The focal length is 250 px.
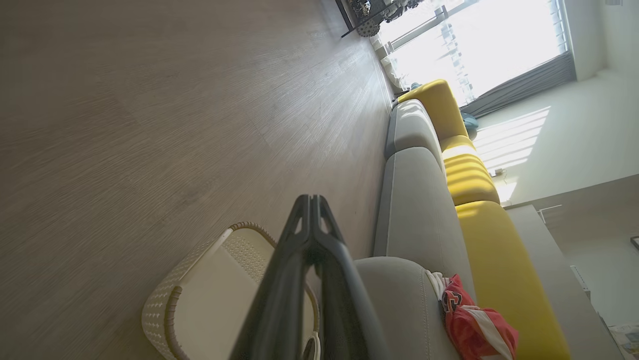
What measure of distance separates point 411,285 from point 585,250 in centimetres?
213.2

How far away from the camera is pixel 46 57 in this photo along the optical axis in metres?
0.399

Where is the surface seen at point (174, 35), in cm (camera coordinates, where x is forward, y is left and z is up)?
(65.0, 38.9, 37.4)

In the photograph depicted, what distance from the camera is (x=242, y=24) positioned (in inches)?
37.20

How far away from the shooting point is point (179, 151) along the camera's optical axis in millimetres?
553

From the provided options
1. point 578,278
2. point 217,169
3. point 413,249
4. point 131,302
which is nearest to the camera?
point 131,302

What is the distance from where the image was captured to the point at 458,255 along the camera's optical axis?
1064mm

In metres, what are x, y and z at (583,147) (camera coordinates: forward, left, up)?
(2.160, -2.483, 0.233)

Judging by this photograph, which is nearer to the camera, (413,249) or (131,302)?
(131,302)

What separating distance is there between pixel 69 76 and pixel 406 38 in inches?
158.75

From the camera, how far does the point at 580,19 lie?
2.833m

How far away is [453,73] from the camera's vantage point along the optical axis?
3.579 metres

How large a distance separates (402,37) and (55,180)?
4143 millimetres

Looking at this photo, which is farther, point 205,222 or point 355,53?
point 355,53

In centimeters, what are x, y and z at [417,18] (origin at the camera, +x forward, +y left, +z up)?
(342.4, -142.7, 220.0)

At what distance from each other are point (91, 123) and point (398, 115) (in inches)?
96.90

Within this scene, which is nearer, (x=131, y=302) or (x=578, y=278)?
(x=131, y=302)

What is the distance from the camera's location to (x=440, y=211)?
3.871 ft

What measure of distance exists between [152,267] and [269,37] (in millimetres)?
1019

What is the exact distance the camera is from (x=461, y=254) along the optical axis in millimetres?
1129

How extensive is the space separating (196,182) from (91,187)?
0.628 feet

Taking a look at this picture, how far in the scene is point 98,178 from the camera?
0.411 metres

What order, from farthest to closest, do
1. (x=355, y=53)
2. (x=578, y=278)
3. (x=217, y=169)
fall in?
(x=355, y=53)
(x=578, y=278)
(x=217, y=169)
